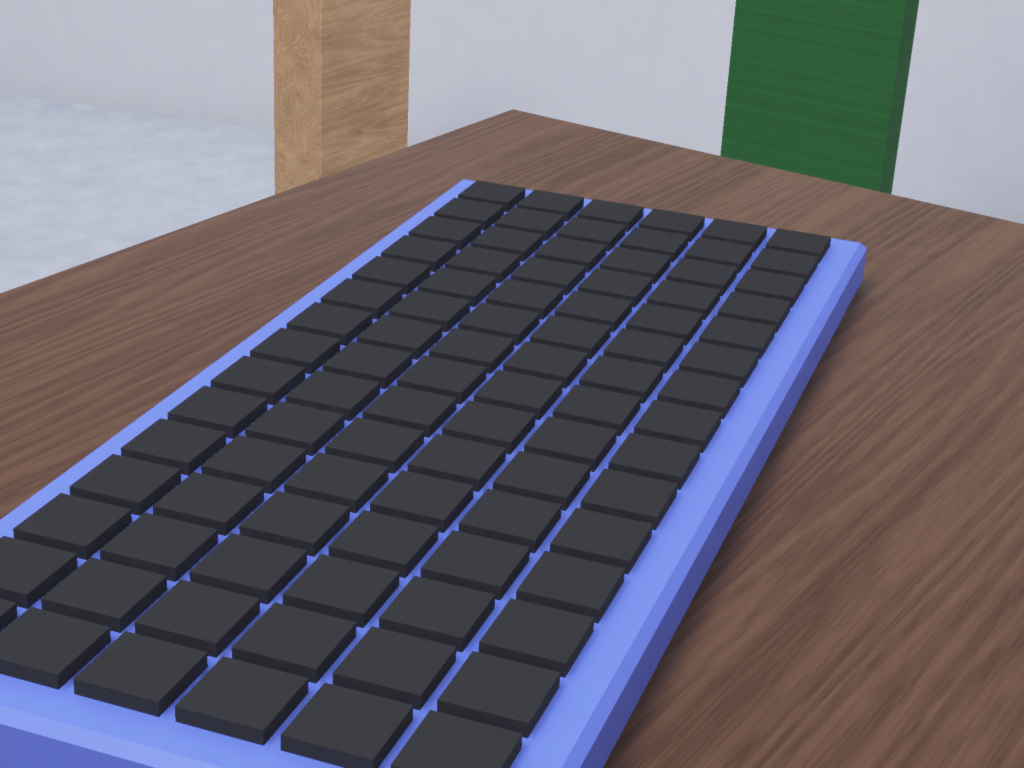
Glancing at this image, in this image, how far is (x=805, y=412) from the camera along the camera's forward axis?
0.436 metres

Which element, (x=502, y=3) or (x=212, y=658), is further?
(x=502, y=3)

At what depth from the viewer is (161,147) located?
3709 millimetres

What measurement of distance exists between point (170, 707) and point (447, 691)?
4.6 centimetres

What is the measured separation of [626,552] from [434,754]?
2.93 inches

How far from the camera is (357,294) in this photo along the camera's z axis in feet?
1.472

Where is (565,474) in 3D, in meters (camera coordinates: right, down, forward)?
(0.011, 0.019, 0.362)

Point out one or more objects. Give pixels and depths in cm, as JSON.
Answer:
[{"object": "keyboard", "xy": [420, 499], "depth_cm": 34.9}]

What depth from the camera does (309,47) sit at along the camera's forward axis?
2512 mm

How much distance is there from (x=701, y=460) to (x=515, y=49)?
3340 millimetres

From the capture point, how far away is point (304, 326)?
1.403 feet

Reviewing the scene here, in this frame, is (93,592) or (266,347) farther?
(266,347)

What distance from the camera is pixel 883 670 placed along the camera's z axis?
33.1cm

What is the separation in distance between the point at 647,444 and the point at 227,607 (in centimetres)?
10.8

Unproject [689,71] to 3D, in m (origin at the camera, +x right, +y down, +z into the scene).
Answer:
(0.362, -0.638, 3.550)

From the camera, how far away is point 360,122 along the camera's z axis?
103.28 inches

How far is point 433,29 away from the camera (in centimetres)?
367.5
